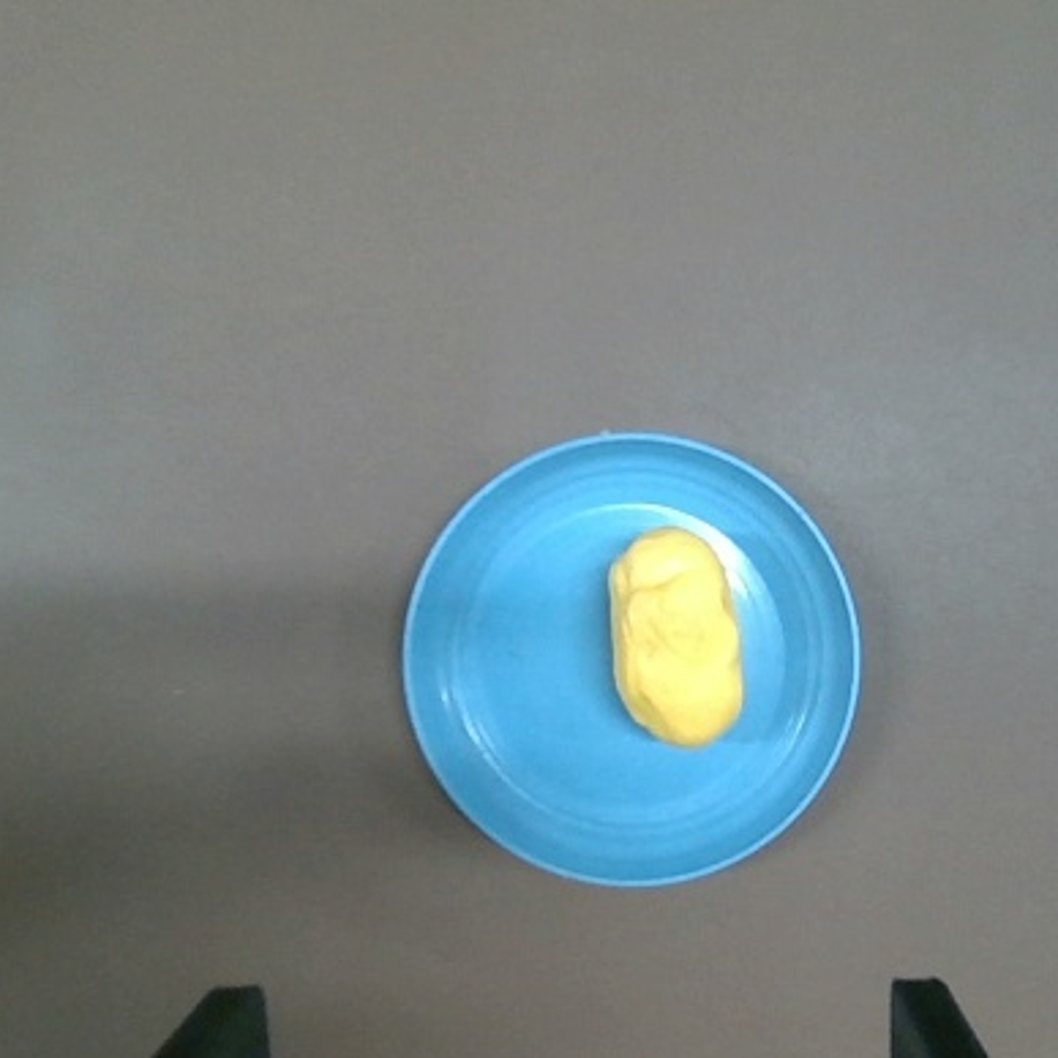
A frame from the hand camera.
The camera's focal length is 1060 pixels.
Tell me if the blue plate would slide into a 90 millimeters opening without touching the sides.
No.

Tell me if the lumpy yellow-orange potato would slide into a 110 millimeters opening without touching the sides.
Yes.

